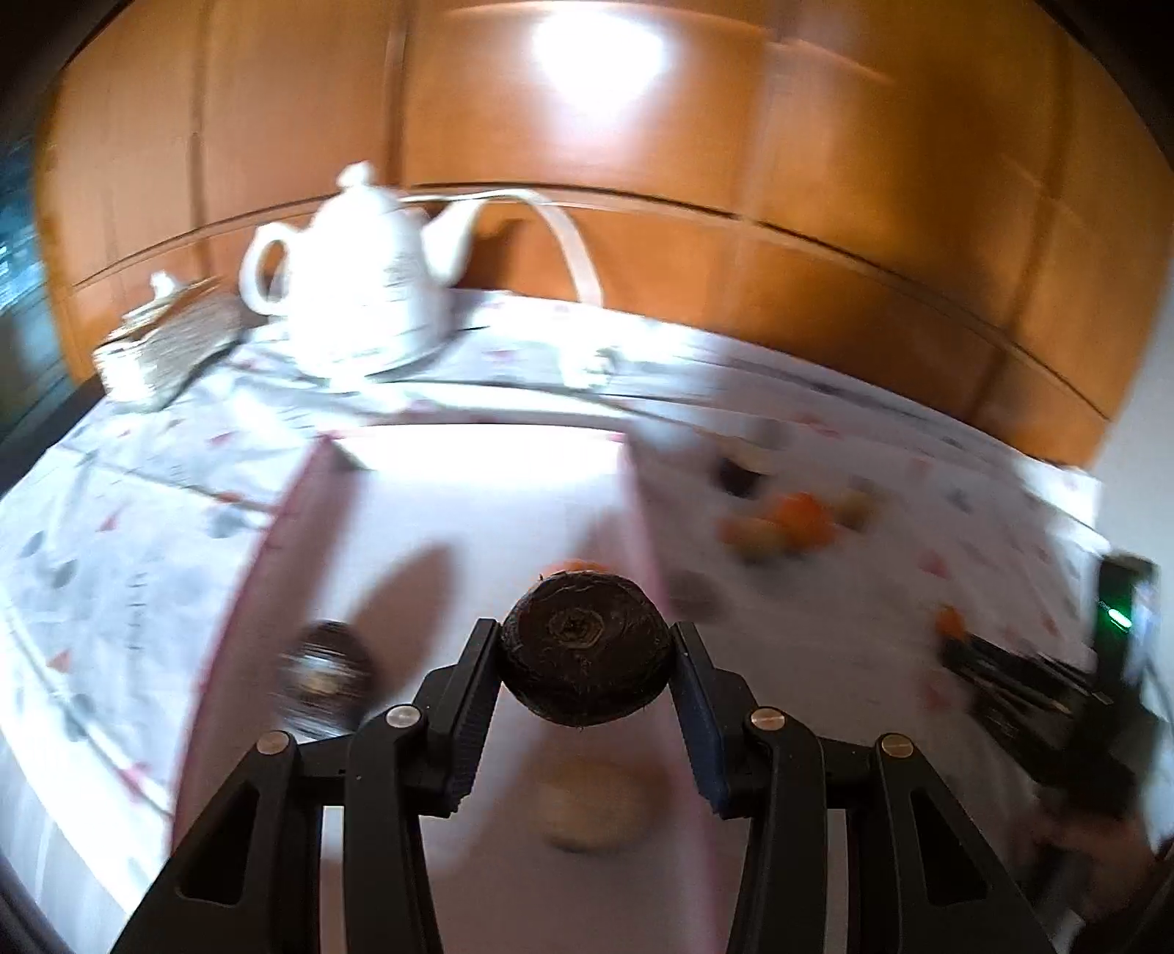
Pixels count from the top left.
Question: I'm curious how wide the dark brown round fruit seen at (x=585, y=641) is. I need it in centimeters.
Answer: 4.2

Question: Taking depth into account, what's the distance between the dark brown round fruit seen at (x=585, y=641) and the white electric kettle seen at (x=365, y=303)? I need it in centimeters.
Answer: 33.0

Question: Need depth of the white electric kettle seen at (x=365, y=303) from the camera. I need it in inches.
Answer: 11.9

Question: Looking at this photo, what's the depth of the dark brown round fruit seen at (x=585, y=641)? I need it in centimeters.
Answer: 10.5

